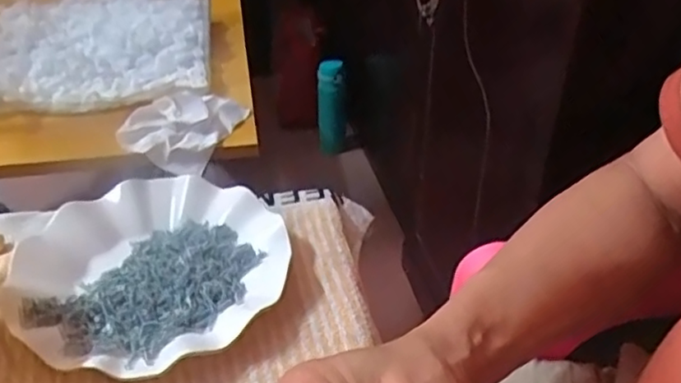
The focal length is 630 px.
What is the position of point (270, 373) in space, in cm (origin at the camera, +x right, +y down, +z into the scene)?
(-4.3, 11.1, 38.7)

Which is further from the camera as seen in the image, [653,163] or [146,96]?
[146,96]

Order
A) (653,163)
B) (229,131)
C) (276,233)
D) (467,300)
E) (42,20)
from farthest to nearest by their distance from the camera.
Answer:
1. (42,20)
2. (229,131)
3. (276,233)
4. (653,163)
5. (467,300)

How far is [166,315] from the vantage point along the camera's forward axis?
0.396 metres

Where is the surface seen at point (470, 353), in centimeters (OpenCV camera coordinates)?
(6.6, 8.2, 32.1)

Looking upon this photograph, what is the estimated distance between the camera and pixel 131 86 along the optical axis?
0.680 metres

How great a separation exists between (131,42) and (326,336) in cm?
48.6

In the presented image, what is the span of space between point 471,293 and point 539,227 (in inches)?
3.29

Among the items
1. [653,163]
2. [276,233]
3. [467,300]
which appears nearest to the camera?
[467,300]

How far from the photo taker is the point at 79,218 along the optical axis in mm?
481

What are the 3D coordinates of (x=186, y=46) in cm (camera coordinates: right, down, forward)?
(-18.1, -17.0, 74.3)

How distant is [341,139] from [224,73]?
2.740 ft

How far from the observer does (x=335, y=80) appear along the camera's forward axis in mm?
1476

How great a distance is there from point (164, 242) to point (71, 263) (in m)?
0.065

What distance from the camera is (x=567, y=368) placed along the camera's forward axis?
46.4 centimetres

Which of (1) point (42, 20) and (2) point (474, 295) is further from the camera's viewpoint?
(1) point (42, 20)

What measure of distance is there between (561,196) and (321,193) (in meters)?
0.196

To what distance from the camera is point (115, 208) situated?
0.494 meters

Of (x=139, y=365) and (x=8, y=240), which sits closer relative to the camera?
(x=139, y=365)

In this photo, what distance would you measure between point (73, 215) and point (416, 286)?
62.1cm

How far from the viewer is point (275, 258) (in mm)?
442

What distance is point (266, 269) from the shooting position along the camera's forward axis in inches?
17.16

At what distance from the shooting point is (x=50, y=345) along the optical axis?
1.221ft
